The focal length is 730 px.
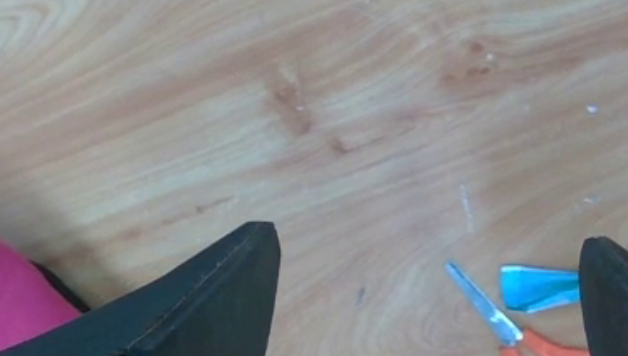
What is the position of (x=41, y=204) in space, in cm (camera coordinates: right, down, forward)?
(-13.6, 1.3, 39.4)

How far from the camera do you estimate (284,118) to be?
1.149 feet

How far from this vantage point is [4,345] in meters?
0.336

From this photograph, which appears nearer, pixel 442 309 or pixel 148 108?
pixel 442 309

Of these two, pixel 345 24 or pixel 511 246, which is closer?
pixel 511 246

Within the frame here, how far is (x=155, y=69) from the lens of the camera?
372 mm

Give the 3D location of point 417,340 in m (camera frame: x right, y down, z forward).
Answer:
(0.048, 0.074, 0.330)

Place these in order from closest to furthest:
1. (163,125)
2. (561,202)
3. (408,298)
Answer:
(561,202) < (408,298) < (163,125)

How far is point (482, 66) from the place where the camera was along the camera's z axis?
1.045ft

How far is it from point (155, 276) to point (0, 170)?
0.102 metres

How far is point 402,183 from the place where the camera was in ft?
1.089

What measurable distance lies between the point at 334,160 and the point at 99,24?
141 millimetres

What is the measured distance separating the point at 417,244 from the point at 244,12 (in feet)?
0.454

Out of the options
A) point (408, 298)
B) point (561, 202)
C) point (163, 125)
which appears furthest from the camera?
point (163, 125)

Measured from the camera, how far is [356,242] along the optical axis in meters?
0.339

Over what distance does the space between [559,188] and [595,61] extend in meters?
0.058

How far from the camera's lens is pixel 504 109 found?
12.43 inches

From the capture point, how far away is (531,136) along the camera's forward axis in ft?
1.023

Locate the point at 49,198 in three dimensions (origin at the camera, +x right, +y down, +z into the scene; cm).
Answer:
(-13.1, 1.0, 39.3)

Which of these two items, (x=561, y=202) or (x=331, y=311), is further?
(x=331, y=311)

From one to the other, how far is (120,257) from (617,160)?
0.244 meters

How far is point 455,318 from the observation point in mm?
324

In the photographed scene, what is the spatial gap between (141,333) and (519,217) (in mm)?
247
